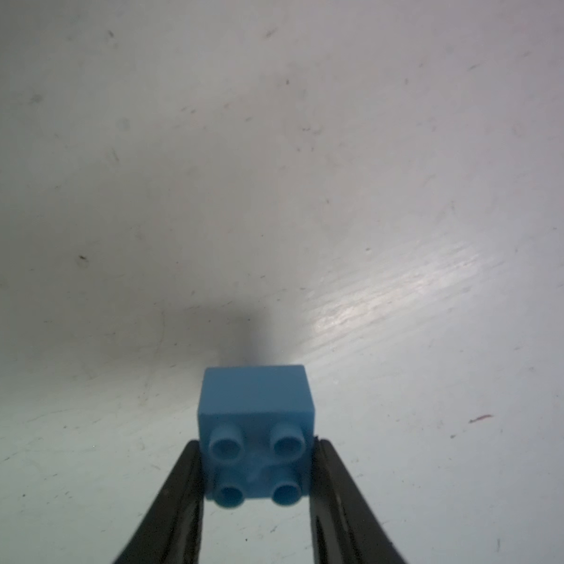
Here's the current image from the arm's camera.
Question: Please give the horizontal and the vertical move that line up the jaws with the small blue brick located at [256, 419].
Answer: Left 0.1 centimeters, up 1.8 centimeters.

